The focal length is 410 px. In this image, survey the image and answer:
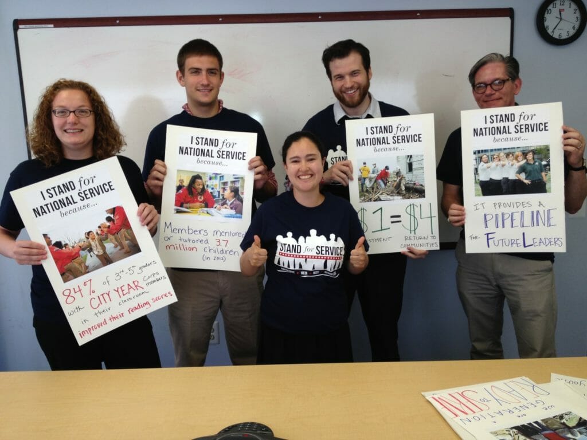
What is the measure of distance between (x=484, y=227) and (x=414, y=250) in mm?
311

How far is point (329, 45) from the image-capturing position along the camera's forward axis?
243 cm

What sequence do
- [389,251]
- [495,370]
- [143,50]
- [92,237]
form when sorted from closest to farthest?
[495,370] → [92,237] → [389,251] → [143,50]

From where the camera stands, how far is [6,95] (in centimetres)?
243

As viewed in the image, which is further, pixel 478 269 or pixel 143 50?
pixel 143 50

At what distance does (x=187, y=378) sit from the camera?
4.05 ft

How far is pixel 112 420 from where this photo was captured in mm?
1049

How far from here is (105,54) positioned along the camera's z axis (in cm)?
240

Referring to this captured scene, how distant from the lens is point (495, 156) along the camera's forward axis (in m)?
1.77

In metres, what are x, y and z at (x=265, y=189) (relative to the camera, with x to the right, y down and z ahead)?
(-0.14, -0.15, 2.00)

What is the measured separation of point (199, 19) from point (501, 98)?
169 cm

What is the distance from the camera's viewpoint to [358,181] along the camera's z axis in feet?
6.15

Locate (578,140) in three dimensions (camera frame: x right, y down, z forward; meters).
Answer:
(1.17, -0.33, 1.68)

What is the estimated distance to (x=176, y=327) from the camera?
2.03 metres

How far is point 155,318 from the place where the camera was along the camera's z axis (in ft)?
8.70

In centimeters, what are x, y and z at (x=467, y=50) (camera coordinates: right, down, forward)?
(105, -102, 246)

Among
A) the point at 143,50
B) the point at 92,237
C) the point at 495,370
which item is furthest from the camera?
the point at 143,50

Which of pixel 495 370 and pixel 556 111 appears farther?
pixel 556 111

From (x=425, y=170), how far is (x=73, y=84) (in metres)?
1.52

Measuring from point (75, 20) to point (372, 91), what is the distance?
1782mm

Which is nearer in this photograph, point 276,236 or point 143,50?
point 276,236

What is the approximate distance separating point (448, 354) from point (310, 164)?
5.95ft

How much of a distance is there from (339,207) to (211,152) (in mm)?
620
